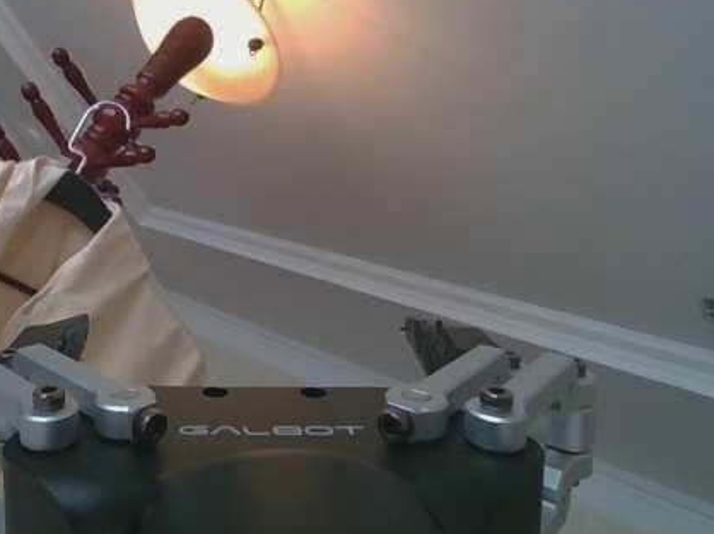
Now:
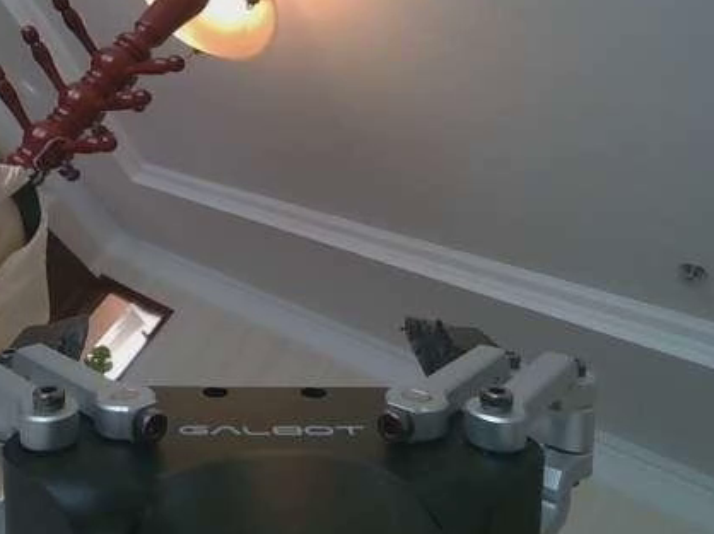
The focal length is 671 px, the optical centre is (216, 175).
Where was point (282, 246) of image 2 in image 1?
[292, 287]
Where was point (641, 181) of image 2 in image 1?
[656, 216]
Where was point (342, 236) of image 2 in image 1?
[352, 276]
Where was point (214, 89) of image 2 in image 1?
[218, 132]
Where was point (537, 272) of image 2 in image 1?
[553, 309]
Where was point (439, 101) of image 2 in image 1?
[446, 139]
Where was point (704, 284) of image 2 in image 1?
out of view
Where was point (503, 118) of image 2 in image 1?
[511, 155]
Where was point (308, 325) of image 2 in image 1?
[321, 367]
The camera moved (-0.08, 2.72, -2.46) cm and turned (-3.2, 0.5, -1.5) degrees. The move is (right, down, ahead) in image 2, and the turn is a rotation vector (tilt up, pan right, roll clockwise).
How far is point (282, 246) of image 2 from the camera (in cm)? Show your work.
Same point in image 1: (292, 287)
Lens distortion: small
Corrected for the turn = (292, 287) rotated by (3.2, -0.5, 1.5) degrees = (283, 251)
Parallax in y = 251 - 246 = 5 px, too small to triangulate
Depth by eye: about 386.5 cm
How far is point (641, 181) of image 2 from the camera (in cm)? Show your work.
Same point in image 1: (656, 216)
Lens distortion: small
Corrected for the turn = (656, 216) rotated by (3.2, -0.5, 1.5) degrees = (646, 190)
Parallax in y = 190 - 181 = 9 px, too small to triangulate
Depth by eye: about 208.4 cm
